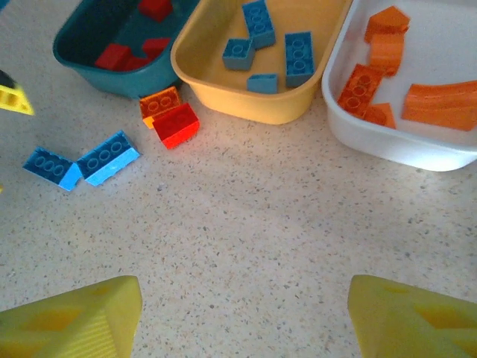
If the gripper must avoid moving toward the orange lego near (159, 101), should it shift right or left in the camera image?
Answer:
right
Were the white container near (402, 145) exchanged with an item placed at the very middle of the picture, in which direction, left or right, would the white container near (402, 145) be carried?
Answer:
left
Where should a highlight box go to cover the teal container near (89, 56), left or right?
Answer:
left
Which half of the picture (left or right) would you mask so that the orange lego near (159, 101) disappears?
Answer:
left
